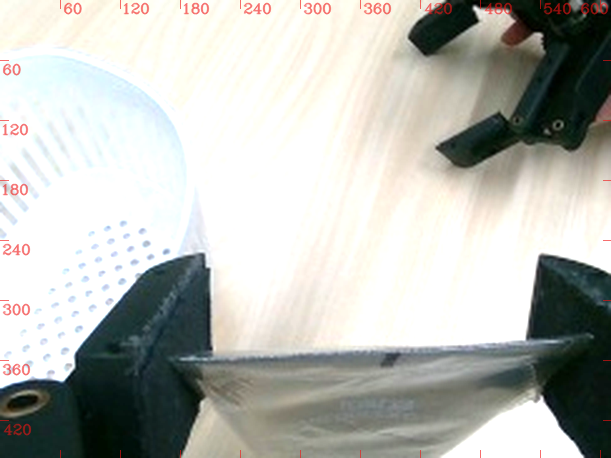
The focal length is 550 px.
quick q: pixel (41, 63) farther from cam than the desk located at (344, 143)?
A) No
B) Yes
A
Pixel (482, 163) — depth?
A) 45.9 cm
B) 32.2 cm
B
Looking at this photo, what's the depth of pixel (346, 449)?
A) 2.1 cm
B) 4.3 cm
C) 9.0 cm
C
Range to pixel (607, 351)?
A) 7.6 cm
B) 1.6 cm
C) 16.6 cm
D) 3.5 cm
A
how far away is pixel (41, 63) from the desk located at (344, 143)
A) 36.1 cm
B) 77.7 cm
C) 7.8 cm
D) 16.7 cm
D
